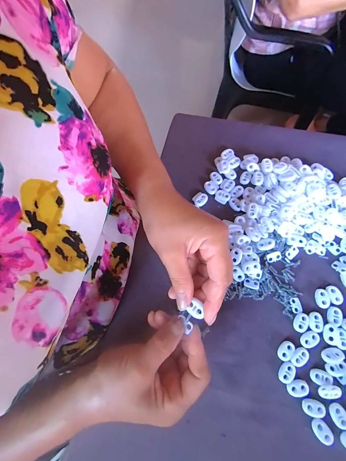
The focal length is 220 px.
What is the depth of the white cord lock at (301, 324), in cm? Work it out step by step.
Edges: (301, 312), (301, 333)
True size: about 2.5 cm
Apparent size = 333 - 312 = 21 px
Distance from the camera = focal length * true size / apparent size = 220 * 2.5 / 21 = 26.2 cm
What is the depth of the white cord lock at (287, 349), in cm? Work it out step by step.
Edges: (291, 342), (280, 360)
True size: about 2.4 cm
Apparent size = sqrt((291 - 280)^2 + (360 - 342)^2) = 21 px
Distance from the camera = focal length * true size / apparent size = 220 * 2.4 / 21 = 25.1 cm
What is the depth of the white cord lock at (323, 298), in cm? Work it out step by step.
Edges: (322, 288), (322, 308)
True size: about 2.5 cm
Apparent size = 308 - 288 = 20 px
Distance from the camera = focal length * true size / apparent size = 220 * 2.5 / 20 = 27.5 cm
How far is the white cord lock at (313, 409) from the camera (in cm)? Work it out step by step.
Edges: (302, 408), (325, 408)
True size: about 2.5 cm
Apparent size = 325 - 302 = 23 px
Distance from the camera = focal length * true size / apparent size = 220 * 2.5 / 23 = 23.9 cm
